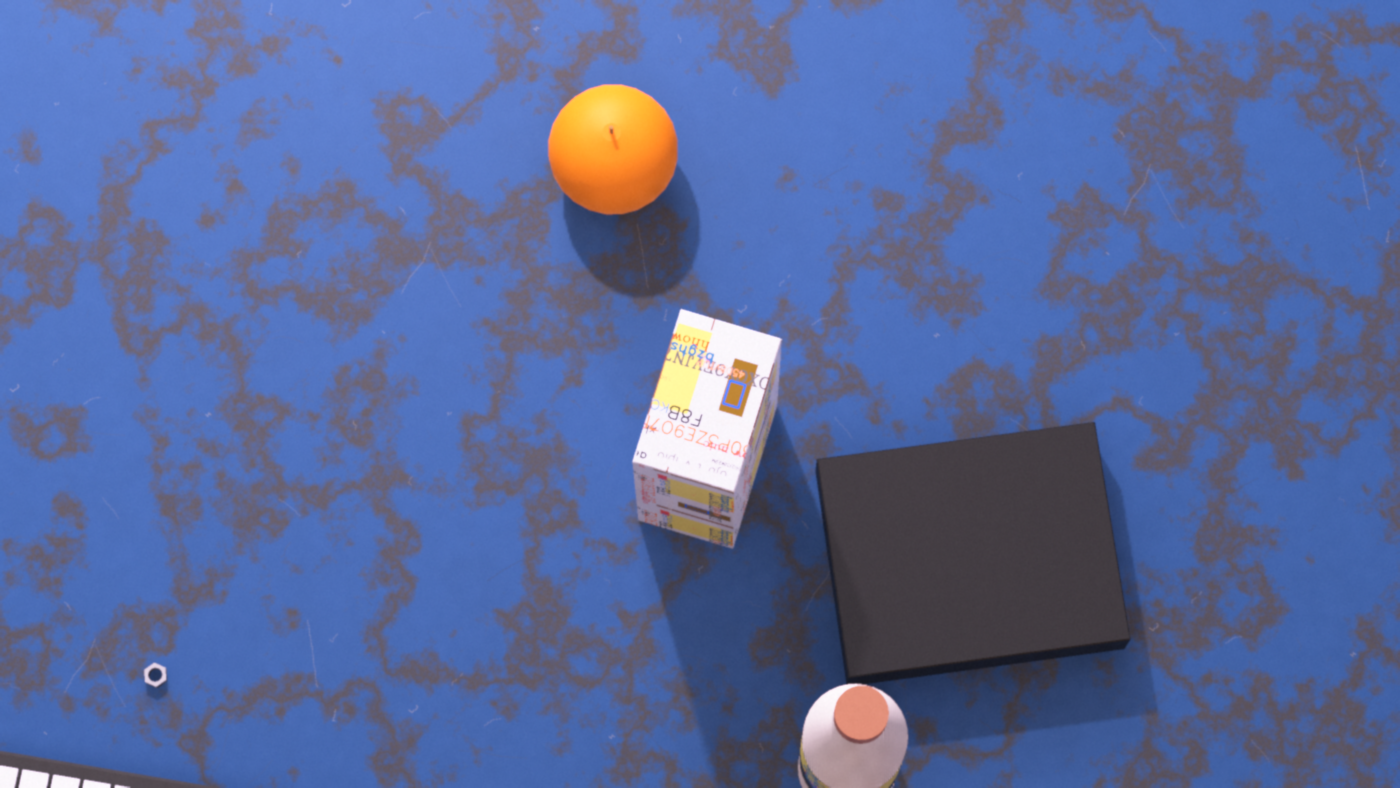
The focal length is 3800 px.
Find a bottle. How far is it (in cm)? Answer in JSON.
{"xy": [852, 740], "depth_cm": 208.9}
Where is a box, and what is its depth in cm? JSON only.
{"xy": [971, 554], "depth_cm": 230.1}
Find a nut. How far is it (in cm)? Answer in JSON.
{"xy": [150, 670], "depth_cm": 231.9}
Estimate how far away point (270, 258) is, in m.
2.383
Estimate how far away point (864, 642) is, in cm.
228.9
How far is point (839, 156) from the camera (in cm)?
239.7
